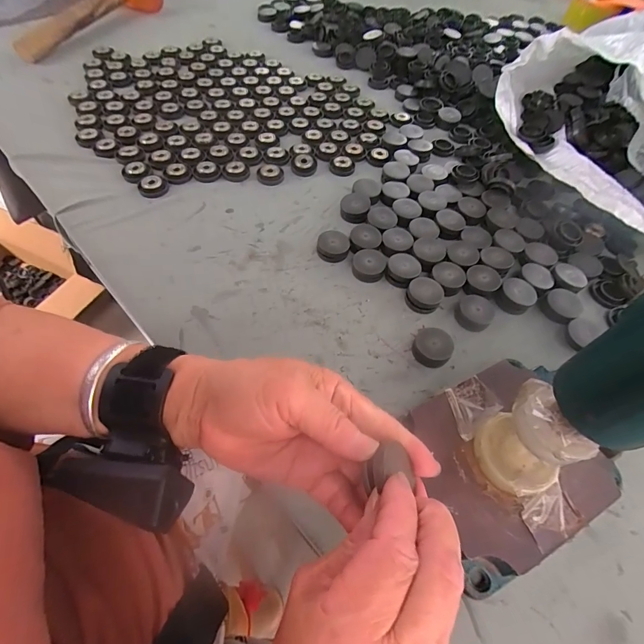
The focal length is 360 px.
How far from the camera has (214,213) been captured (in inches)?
15.87

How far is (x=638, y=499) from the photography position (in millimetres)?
260

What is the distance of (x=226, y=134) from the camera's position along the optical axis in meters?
0.478

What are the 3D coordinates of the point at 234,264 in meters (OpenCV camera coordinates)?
(-0.089, -0.058, 0.365)

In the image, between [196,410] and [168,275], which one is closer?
[196,410]

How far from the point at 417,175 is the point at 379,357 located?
0.839 feet

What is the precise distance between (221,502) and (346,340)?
0.205 metres

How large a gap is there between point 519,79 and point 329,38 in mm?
350

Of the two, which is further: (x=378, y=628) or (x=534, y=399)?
(x=534, y=399)

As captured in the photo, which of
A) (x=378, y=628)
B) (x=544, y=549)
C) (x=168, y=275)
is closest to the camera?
(x=378, y=628)

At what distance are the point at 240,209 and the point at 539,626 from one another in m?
0.431

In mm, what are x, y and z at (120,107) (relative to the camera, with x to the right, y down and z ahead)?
(-280, -299, 503)

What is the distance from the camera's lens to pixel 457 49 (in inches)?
24.25

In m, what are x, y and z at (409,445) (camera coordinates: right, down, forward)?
(0.049, 0.069, 0.199)

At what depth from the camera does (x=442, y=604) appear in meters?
0.133

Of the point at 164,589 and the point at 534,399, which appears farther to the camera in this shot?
the point at 164,589

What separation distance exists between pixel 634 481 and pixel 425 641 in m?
0.238

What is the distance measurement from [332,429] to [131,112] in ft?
1.758

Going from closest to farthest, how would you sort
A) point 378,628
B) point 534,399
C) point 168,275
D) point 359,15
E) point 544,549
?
point 378,628 → point 534,399 → point 544,549 → point 168,275 → point 359,15

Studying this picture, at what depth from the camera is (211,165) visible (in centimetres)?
43.7

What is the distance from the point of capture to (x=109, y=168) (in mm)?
435

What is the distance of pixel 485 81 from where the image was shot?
1.742 feet

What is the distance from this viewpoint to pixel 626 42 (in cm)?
38.7
